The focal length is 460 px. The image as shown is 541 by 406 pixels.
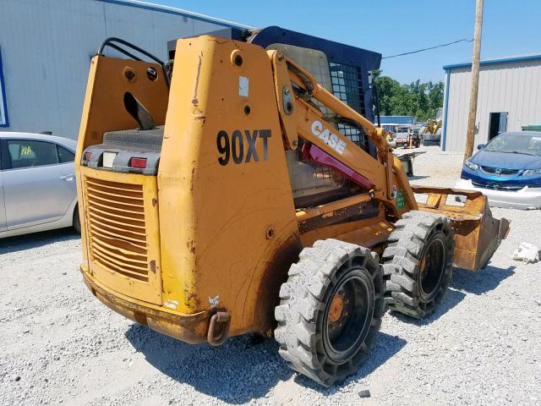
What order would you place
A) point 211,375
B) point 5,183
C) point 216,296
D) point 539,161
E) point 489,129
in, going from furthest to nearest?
point 489,129 → point 539,161 → point 5,183 → point 211,375 → point 216,296

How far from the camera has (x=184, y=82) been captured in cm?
254

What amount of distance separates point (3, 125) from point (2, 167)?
21.5 feet

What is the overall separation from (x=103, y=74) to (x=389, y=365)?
3044mm

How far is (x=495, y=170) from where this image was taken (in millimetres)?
9336

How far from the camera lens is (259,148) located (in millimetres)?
2836

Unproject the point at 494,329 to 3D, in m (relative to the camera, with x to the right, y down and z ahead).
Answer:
(1.92, 1.09, 3.91)

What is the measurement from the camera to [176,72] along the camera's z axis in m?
2.60

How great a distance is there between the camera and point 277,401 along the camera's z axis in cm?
294

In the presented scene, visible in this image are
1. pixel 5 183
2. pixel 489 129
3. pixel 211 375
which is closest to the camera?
pixel 211 375

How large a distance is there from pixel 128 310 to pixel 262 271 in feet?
2.92

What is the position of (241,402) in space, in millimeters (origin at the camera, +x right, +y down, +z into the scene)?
(-189, 1289, 2947)

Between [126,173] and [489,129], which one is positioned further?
[489,129]

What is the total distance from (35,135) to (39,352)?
4001mm

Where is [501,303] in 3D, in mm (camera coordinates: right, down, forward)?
(2285, 990, 4500)

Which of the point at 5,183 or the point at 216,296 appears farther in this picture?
the point at 5,183

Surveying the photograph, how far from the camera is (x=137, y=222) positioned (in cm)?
280

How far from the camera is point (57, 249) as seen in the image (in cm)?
635

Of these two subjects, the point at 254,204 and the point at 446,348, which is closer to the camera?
the point at 254,204

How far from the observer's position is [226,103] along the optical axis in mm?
2621

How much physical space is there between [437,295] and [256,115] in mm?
2574

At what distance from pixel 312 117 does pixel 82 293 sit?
3105mm

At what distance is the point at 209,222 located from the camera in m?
2.57
